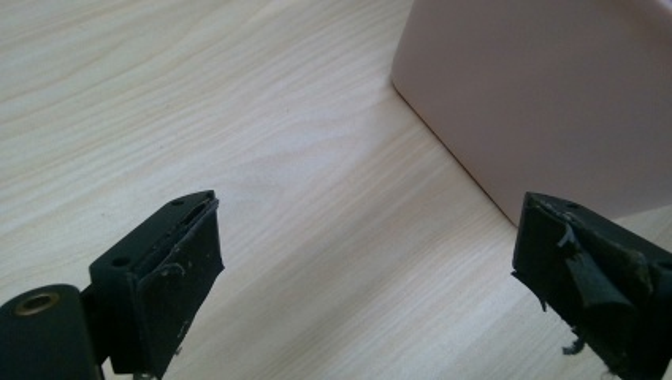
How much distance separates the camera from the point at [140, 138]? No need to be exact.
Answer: 198 millimetres
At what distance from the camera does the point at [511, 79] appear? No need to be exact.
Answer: 148 millimetres
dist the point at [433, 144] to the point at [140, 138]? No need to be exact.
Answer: 176 millimetres
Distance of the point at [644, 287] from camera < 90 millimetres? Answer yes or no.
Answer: yes
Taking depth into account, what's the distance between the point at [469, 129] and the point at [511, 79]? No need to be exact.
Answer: 41 millimetres
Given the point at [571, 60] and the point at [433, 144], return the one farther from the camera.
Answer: the point at [433, 144]
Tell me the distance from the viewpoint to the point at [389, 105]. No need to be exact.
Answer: 224 millimetres
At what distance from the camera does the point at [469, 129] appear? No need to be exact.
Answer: 187 millimetres
